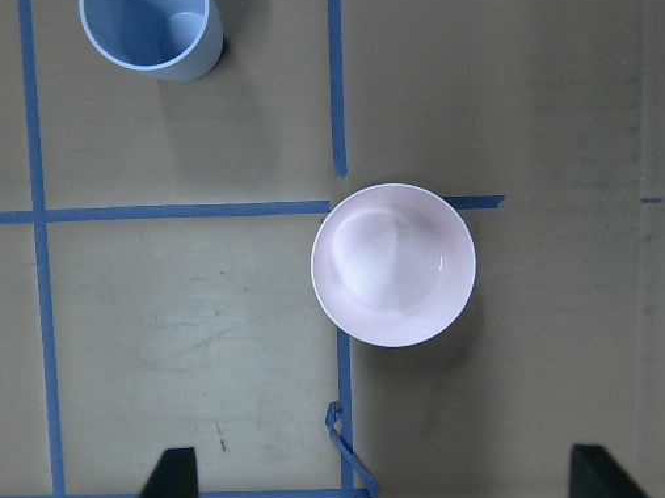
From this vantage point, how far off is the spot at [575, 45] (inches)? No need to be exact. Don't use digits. Eighteen inches.
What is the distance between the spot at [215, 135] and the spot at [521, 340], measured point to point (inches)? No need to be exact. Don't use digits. Eleven inches.
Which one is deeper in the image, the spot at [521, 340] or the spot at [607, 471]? The spot at [521, 340].
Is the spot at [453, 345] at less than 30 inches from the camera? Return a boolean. True
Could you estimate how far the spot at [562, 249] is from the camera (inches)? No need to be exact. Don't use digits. Nineteen inches.
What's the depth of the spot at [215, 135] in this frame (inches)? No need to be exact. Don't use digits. Nineteen inches.
